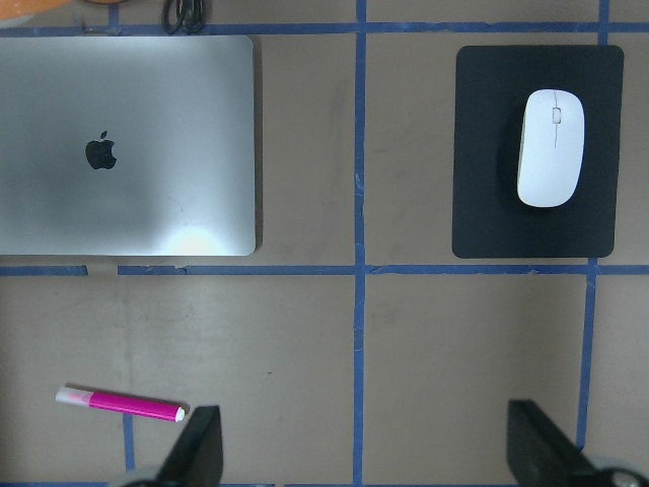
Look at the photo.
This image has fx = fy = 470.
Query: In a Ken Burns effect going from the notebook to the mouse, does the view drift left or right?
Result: right
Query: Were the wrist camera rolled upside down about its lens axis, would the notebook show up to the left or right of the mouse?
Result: right
